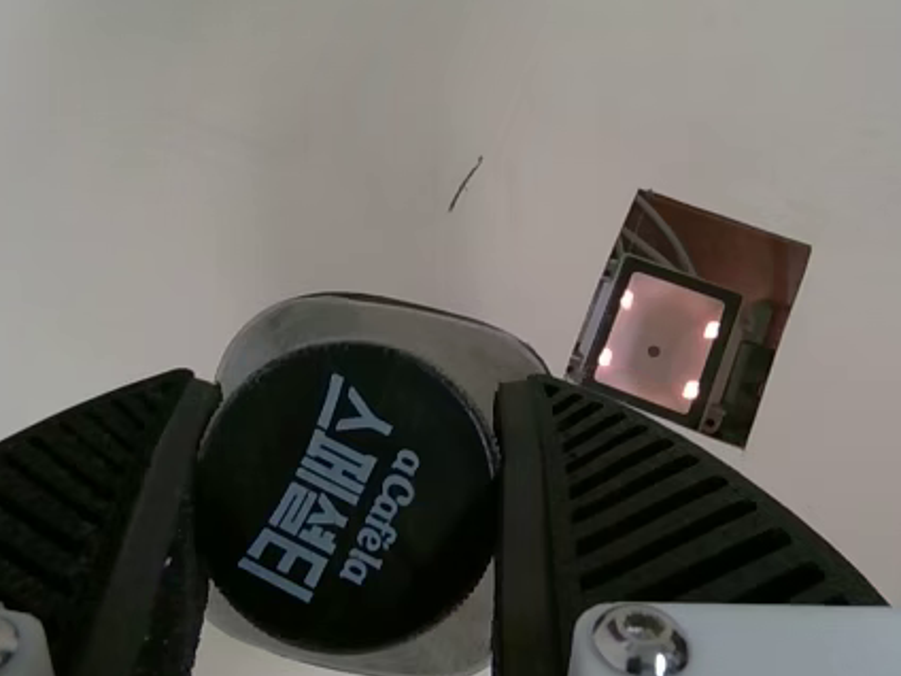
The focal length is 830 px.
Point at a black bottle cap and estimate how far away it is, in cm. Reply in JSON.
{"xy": [347, 464], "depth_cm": 10.4}
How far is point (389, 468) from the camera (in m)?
0.104
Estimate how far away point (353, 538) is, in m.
0.103
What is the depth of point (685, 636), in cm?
6.7
